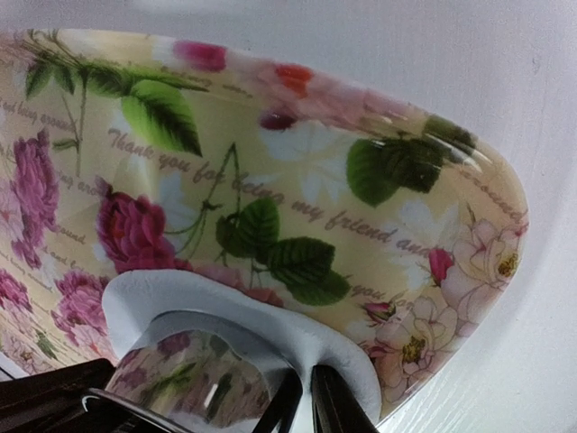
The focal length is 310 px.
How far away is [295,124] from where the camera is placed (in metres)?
0.065

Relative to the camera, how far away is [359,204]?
70mm

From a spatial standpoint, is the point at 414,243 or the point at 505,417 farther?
the point at 505,417

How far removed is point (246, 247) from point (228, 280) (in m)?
0.013

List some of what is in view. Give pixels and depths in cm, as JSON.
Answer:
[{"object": "dough", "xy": [161, 290], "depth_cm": 8.8}]

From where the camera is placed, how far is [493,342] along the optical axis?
0.082m

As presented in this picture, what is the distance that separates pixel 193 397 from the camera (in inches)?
2.38

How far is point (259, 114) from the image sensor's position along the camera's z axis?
2.58 inches

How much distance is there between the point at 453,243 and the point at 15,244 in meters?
0.167

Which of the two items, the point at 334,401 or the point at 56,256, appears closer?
the point at 334,401

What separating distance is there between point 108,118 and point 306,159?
5.4 cm

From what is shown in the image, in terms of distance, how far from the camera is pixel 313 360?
8.3 centimetres

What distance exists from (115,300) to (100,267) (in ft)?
0.042

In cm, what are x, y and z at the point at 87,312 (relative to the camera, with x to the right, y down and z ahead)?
(-8.2, 4.0, 10.9)

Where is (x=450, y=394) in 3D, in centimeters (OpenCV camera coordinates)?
(6.6, 7.0, 9.6)

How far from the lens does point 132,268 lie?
9.1 centimetres

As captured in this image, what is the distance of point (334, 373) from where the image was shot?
8.2 centimetres
